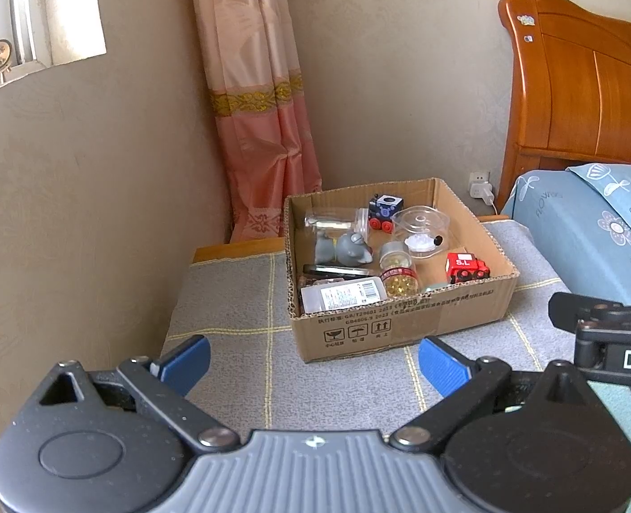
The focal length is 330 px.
<question>Looking at this photo, what's the depth of the spot at pixel (129, 119)? Tell me briefly.</question>
<answer>40.7cm, roughly.</answer>
<question>What's the distance to the spot at pixel (183, 137) from the camera position? Answer in a sentence.</question>
<answer>Its depth is about 60.4cm.</answer>
<question>Distance of the spot at pixel (546, 392) from the lens? Tell me briefly.</question>
<answer>6.6cm from the camera.</answer>
<question>Is the spot at pixel (567, 91) at less than 200cm from the camera? Yes or no?</question>
<answer>Yes</answer>
